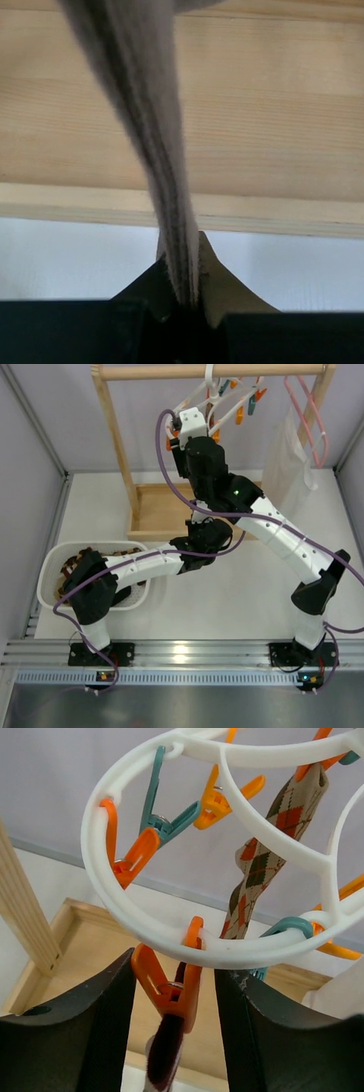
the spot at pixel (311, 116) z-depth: 325 millimetres.
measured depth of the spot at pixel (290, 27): 358 millimetres.
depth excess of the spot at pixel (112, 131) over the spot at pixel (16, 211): 46 millimetres.
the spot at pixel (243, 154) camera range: 314 millimetres.
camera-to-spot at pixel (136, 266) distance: 288 millimetres.
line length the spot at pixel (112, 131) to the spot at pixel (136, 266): 124 millimetres.
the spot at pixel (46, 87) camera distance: 343 millimetres.
